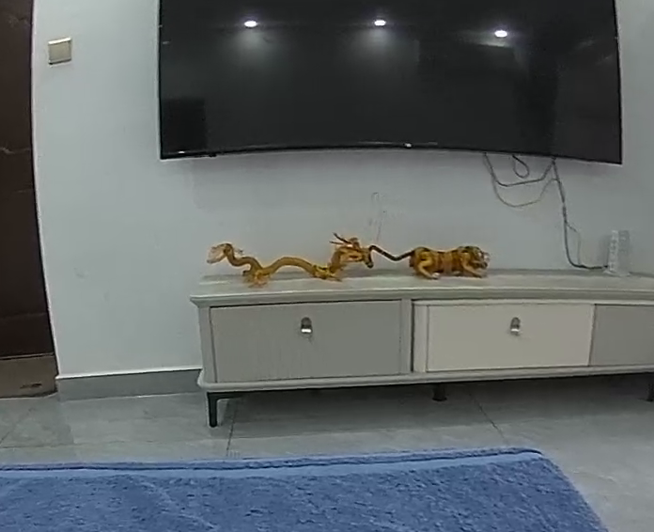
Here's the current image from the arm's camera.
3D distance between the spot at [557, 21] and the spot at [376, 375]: 4.5 ft
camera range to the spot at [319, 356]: 5.5 ft
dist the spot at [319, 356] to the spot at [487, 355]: 1.7 ft
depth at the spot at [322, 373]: 5.5 ft
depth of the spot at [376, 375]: 5.6 ft
